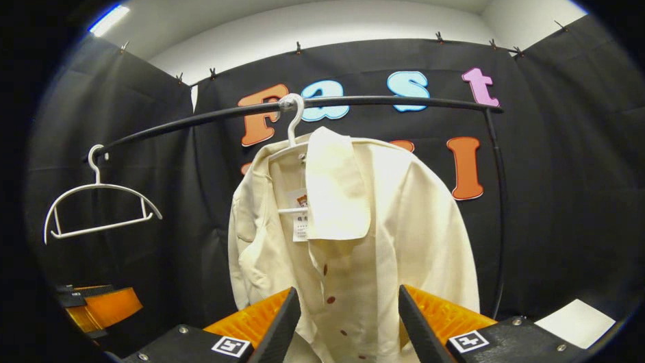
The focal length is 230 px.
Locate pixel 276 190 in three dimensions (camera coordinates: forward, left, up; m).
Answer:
(0.348, 0.075, -0.015)

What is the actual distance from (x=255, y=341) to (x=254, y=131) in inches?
41.55

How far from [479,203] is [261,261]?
0.89m

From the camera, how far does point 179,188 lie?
99.5 cm

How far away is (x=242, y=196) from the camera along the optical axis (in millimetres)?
365

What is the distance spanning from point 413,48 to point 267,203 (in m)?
1.19

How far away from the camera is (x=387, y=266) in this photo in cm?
19.6

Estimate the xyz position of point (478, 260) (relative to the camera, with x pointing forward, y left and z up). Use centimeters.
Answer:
(73.4, -69.3, -39.9)

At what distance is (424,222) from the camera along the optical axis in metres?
0.20

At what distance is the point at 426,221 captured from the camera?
0.19 meters

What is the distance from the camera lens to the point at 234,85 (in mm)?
1089

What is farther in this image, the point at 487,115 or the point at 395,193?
the point at 487,115

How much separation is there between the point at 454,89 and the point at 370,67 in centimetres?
43.9

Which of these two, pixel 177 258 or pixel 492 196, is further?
pixel 177 258

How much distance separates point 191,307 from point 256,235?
1.31 metres

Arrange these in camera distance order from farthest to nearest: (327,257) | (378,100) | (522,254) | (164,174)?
1. (164,174)
2. (522,254)
3. (378,100)
4. (327,257)

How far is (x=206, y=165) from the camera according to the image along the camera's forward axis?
3.535ft

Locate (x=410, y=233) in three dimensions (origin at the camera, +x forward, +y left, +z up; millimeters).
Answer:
(199, -87, -59)

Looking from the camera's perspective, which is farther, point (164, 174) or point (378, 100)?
point (164, 174)

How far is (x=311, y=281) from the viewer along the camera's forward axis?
322mm

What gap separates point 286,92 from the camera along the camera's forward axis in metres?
1.01

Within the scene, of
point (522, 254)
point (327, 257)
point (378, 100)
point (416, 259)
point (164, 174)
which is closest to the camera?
point (416, 259)

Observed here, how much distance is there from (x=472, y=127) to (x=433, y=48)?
1.927ft
